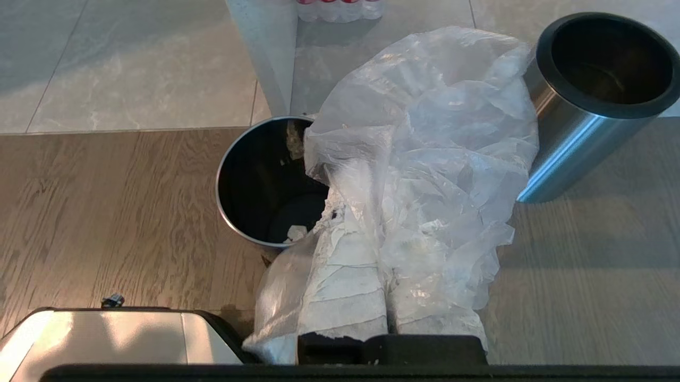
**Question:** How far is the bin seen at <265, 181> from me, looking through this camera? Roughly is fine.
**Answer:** 25in.

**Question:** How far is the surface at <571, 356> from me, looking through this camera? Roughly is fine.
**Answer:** 25in.

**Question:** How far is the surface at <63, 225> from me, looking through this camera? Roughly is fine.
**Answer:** 31in.

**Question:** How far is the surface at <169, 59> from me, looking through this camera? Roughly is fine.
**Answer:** 39in.

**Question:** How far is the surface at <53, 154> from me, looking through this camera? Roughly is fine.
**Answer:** 34in.

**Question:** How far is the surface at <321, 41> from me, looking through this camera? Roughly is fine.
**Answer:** 39in.

